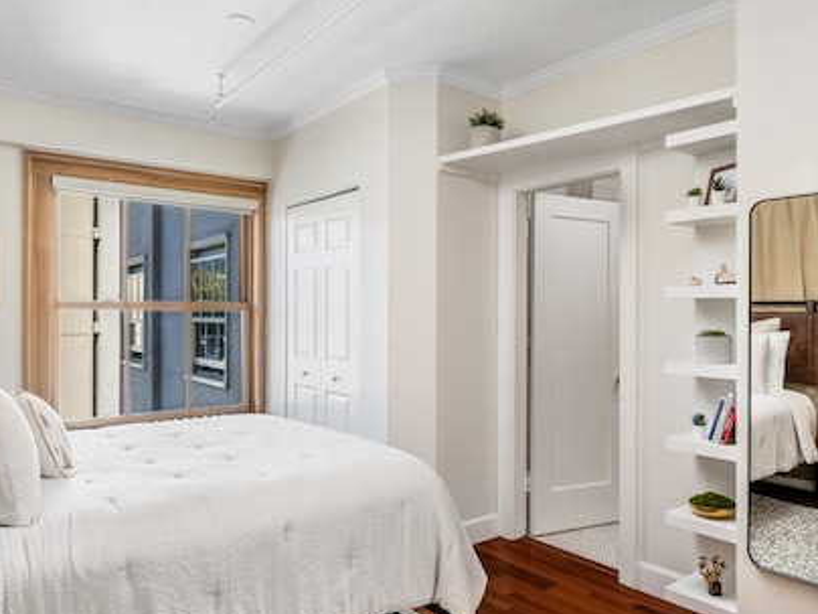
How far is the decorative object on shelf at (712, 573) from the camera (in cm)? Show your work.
Endpoints: (713, 554), (713, 596)
Actual size: about 17.1 cm
Size in the image = 596 - 554 = 42 px
Focal length: about 640 px
Distance = focal length * actual size / size in the image = 640 * 17.1 / 42 = 260.6 cm
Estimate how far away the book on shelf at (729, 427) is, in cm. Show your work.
Endpoints: (732, 406), (728, 445)
Actual size: about 15.9 cm
Size in the image = sqrt((732 - 728)^2 + (445 - 406)^2) = 39 px
Distance = focal length * actual size / size in the image = 640 * 15.9 / 39 = 260.9 cm
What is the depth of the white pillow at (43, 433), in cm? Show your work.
Endpoints: (32, 393), (62, 478)
Actual size: about 29.9 cm
Size in the image = sqrt((62 - 32)^2 + (478 - 393)^2) = 90 px
Distance = focal length * actual size / size in the image = 640 * 29.9 / 90 = 212.6 cm
